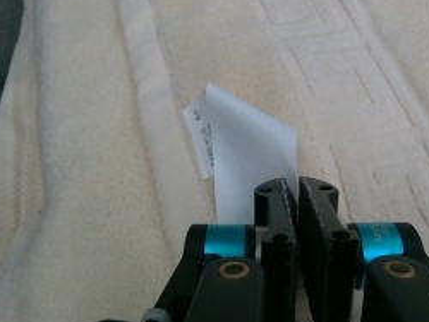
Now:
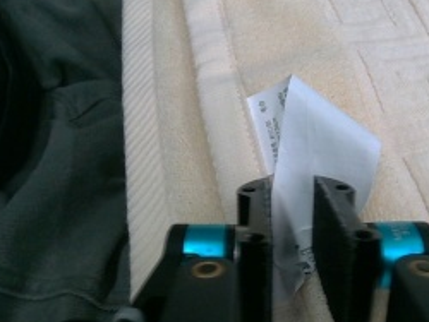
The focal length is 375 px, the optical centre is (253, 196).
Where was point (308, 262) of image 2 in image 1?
hidden
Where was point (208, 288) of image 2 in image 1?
on the gripper
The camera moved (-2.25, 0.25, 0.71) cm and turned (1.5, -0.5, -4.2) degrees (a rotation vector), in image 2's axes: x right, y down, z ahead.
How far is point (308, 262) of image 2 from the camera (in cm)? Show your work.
Same point in image 1: hidden, so can't triangulate
Estimated depth ~ 9.8 cm
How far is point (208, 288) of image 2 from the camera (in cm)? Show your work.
Same point in image 1: it moves with the camera, so can't triangulate
Estimated depth ~ 6.2 cm
